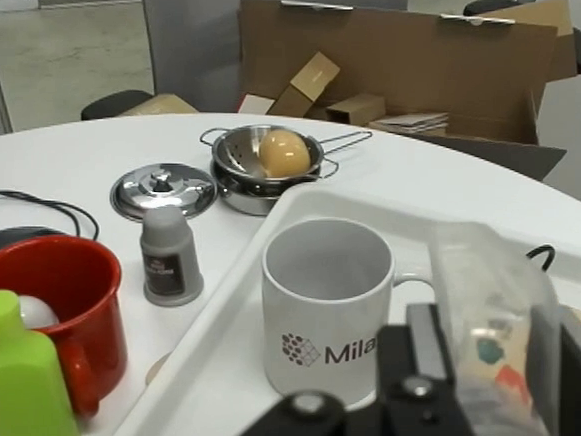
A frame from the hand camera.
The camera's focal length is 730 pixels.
(1) what is distance of the red mug at pixel (100, 322) to the camera
Solution: 45.3 centimetres
(2) Quick one: how much further out is point (342, 93) than point (188, 182)?
Solution: 42.7 centimetres
(3) Point (38, 200) is less than 50 centimetres from camera, true? Return a boolean.
Solution: false
(4) Depth comparison between point (366, 397) and point (555, 158): which is farther?
Solution: point (555, 158)
(5) Point (360, 93) is how far from the camera?
Solution: 111.2 centimetres
(6) Quick one: depth of point (441, 42)?
Solution: 104.1 centimetres
(7) How far apart are point (555, 158) and the red mug at pixel (100, 322) in real space, point to point?
Solution: 63.3 centimetres
